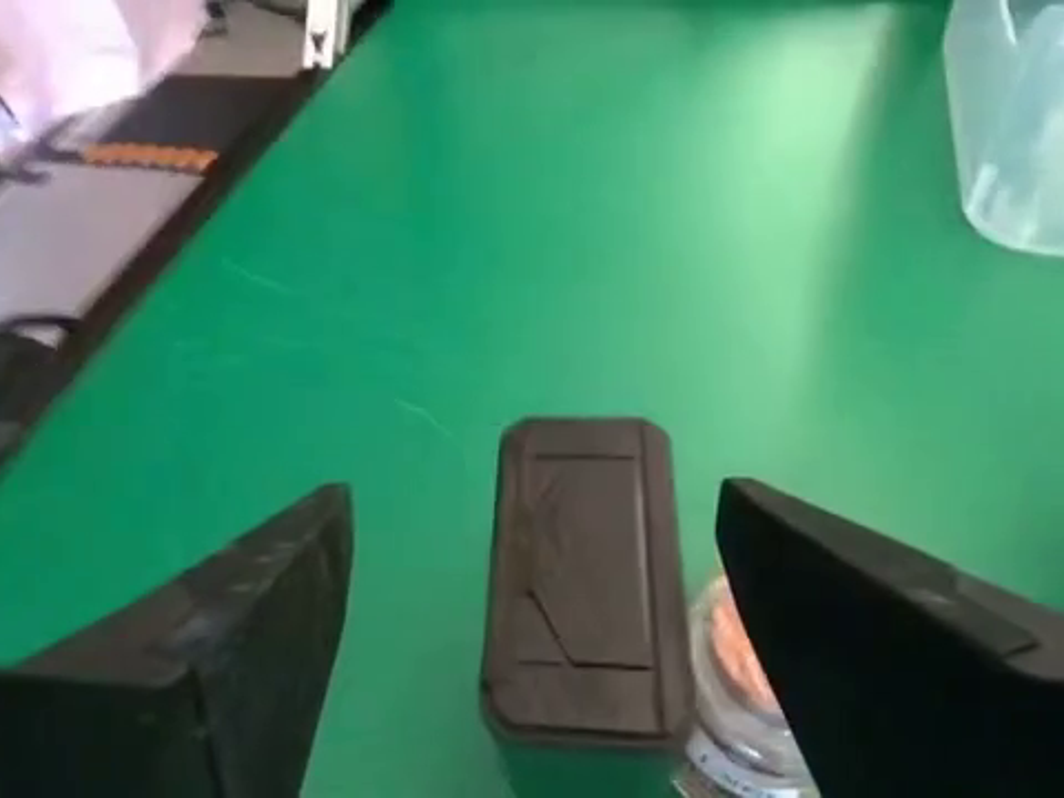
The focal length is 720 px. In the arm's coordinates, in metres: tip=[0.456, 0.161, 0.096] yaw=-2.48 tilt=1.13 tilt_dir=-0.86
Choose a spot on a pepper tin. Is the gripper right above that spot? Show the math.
Pepper tin: pixel (584, 570)
Spot straight below the gripper: (542, 593)
Offset right in the picture ≈ 0.008 m
Offset up in the picture ≈ 0.004 m
Picture right, in the arm's axes = (cos(yaw), sin(yaw)) = (cos(-2.48), sin(-2.48)) = (-0.789, -0.614)
Picture up, in the arm's axes = (-sin(yaw), cos(yaw)) = (0.614, -0.789)
Move = offset right · picture right + offset up · picture up = 0.008 · (-0.789, -0.614) + 0.004 · (0.614, -0.789) = (-0.004, -0.008) m
New position = tip + move = (0.456, 0.161) + (-0.004, -0.008) = (0.452, 0.153) m
Distance to move = √((-0.004)² + (-0.008)²) = 0.009 m
Lined up (within 0.02 m)? 0.009 < 0.02, so yes
